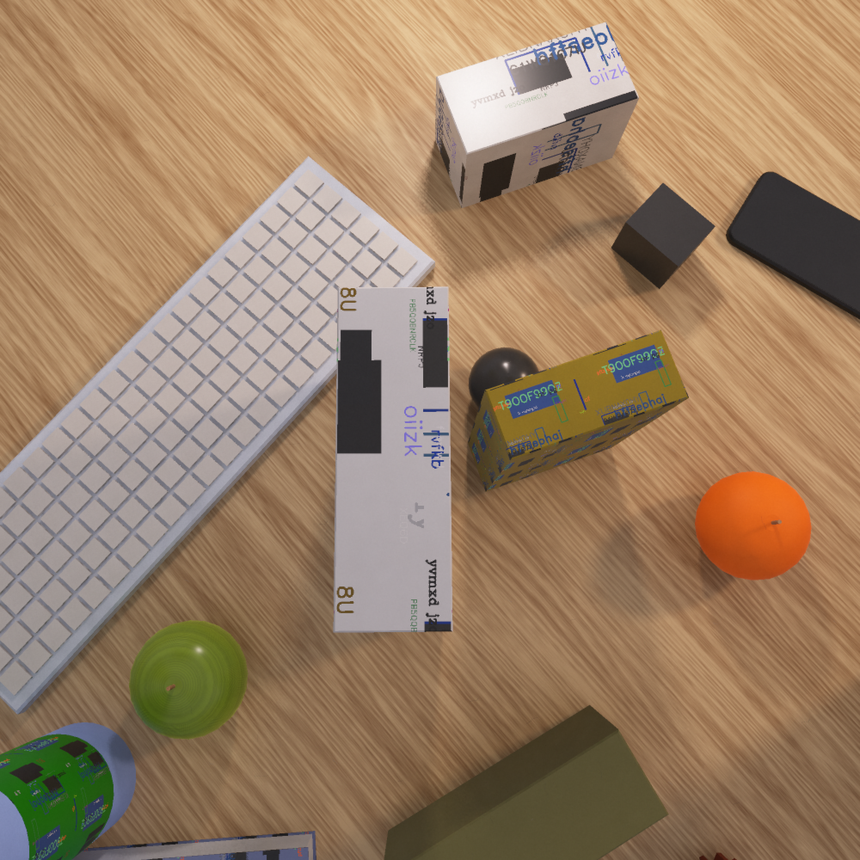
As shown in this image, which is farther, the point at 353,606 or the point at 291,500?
the point at 291,500

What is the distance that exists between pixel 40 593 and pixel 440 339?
1.165 ft

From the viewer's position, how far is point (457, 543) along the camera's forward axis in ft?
1.90

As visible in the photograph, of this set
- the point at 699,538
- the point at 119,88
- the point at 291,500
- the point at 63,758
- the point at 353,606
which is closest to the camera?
the point at 353,606

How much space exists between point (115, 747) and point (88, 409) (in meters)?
0.23

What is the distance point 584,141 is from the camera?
58.3 centimetres

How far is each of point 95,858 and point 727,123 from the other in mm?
705

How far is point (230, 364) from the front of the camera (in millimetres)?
586

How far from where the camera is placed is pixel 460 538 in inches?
22.78

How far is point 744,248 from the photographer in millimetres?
610

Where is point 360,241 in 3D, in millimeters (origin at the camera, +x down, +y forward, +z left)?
(-142, 602, 52)

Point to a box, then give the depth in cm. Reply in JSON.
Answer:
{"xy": [392, 461], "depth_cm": 39.3}

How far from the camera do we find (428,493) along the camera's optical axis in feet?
1.28

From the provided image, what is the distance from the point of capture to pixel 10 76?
0.64m

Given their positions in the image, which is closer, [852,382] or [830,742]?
[830,742]

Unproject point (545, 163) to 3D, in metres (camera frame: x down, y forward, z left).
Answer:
(-0.199, 0.597, -0.087)

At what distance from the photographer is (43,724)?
55.6 centimetres

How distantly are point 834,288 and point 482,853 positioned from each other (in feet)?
1.54
